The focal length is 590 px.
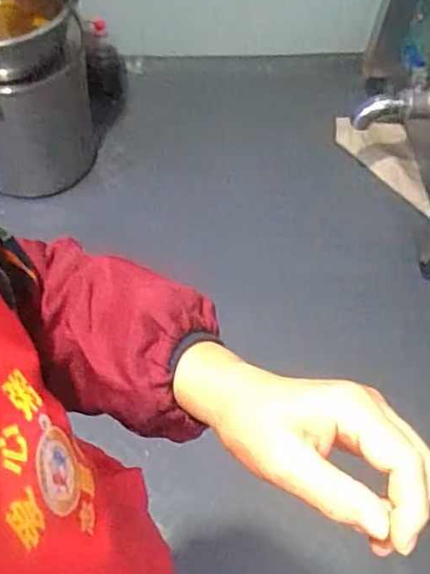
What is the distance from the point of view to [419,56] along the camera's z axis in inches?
63.40

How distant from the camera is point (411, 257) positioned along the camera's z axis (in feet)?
5.585

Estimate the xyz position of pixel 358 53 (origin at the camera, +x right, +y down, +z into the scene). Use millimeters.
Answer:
(459, -742, 1953)

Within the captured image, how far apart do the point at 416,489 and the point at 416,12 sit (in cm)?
163.4

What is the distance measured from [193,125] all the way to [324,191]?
1.611 ft

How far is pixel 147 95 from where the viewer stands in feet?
6.748

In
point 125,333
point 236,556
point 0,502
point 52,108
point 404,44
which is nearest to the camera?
point 0,502

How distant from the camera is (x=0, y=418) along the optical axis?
0.739 ft

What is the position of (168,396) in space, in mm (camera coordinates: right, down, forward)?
(-27, 63, 331)

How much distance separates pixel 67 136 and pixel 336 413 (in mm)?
1473

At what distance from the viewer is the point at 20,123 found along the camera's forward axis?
1519mm

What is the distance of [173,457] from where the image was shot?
1.330 metres

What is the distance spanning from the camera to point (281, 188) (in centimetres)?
188.0

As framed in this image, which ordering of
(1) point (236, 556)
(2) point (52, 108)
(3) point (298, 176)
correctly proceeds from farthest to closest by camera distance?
(3) point (298, 176)
(2) point (52, 108)
(1) point (236, 556)

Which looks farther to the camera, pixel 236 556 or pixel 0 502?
pixel 236 556

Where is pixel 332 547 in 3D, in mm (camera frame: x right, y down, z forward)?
(259, 574, 1250)

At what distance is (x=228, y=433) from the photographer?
0.981ft

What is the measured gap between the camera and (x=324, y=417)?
0.914ft

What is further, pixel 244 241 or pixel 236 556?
pixel 244 241

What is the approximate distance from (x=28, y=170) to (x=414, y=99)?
1043mm

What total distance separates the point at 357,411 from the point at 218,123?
1819 millimetres

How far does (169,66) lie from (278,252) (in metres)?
0.763

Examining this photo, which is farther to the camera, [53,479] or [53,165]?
[53,165]
